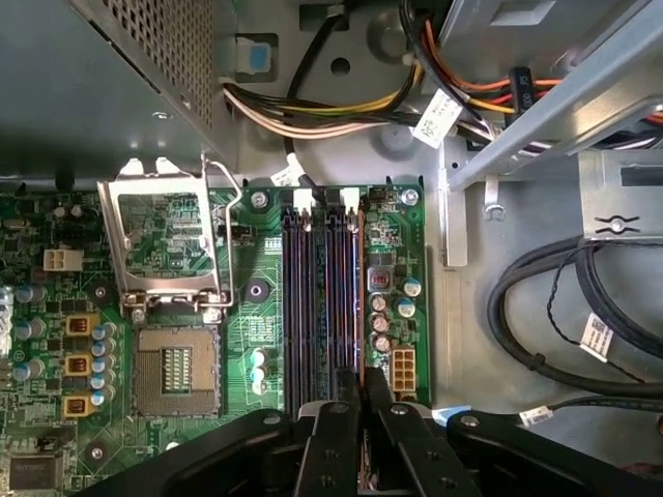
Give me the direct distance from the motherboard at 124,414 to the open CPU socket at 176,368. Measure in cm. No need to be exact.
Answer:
3
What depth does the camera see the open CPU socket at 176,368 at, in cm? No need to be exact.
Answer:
19
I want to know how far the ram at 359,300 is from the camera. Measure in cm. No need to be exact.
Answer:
18
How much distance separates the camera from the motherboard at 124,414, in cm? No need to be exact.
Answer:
19
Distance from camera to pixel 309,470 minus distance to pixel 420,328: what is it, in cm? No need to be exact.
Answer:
-11
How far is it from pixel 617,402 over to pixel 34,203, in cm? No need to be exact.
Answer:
28
